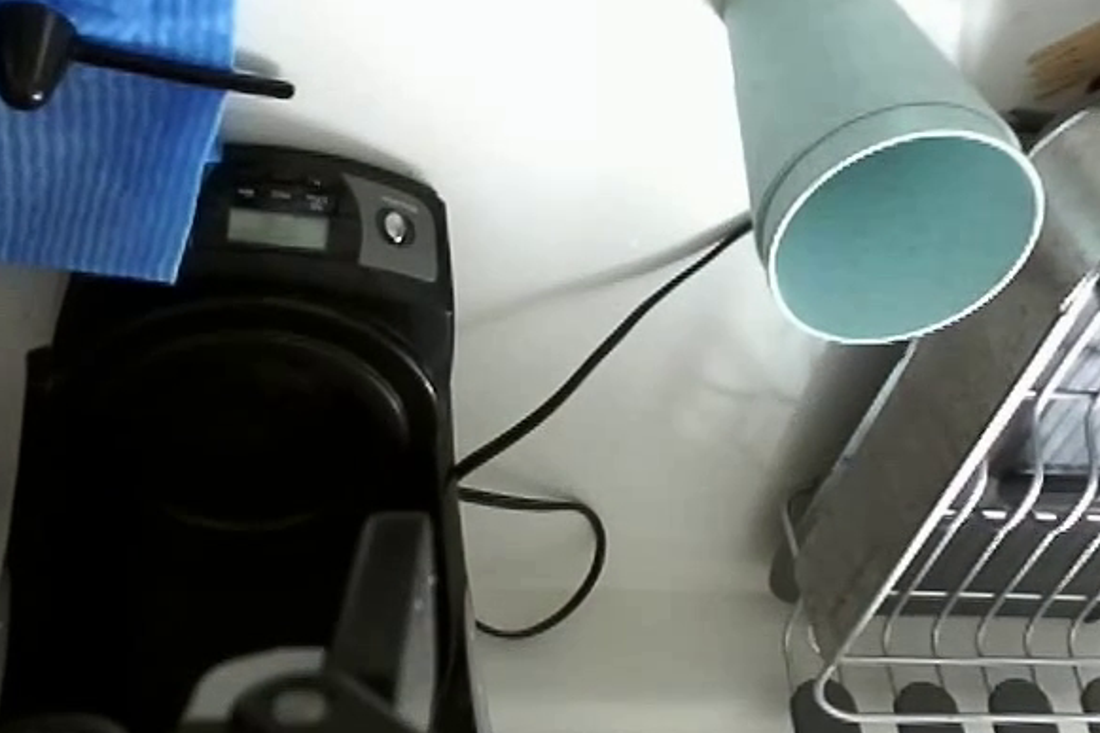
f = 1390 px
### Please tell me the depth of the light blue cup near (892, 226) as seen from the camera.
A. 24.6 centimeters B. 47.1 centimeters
B

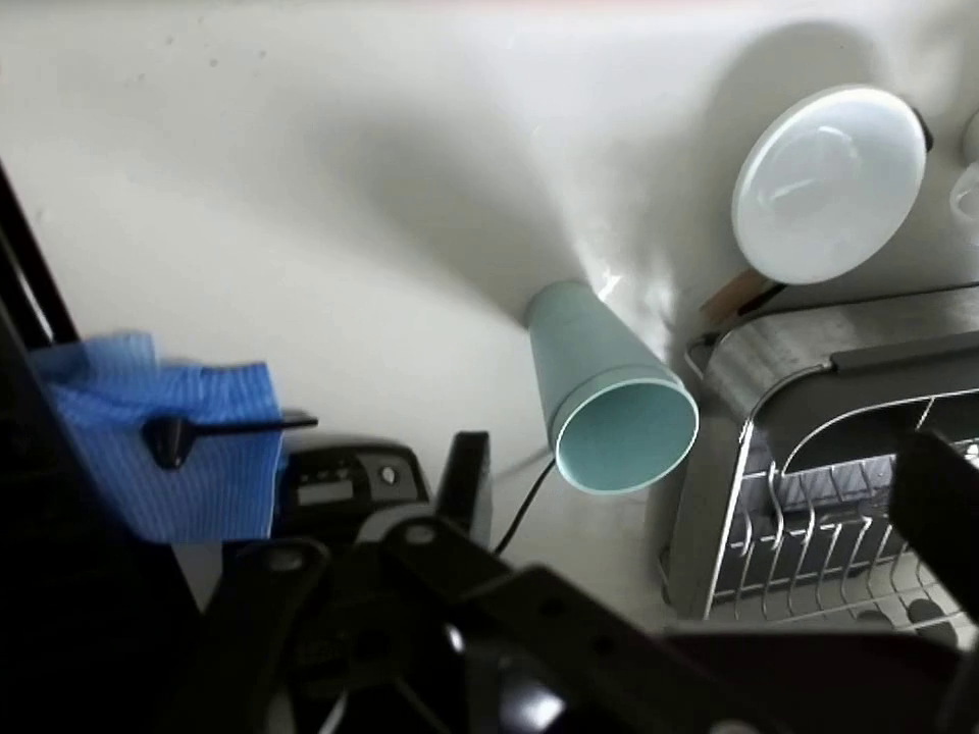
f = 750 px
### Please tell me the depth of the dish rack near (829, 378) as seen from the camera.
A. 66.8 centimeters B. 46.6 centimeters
B

